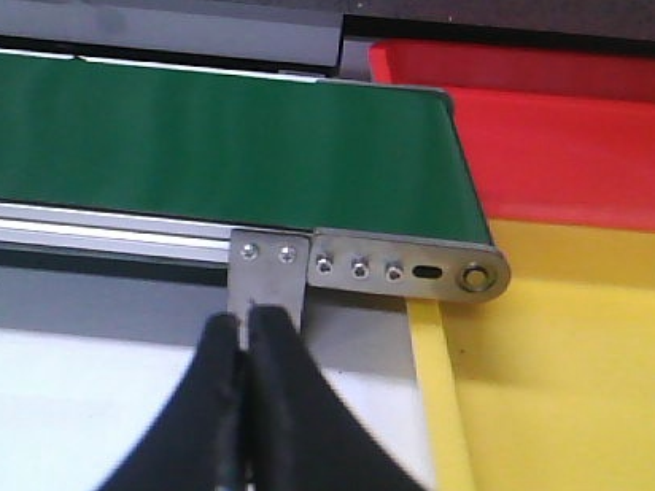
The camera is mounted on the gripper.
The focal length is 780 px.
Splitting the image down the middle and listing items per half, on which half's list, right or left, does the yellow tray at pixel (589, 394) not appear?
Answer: left
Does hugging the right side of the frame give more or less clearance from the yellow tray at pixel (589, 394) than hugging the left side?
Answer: less
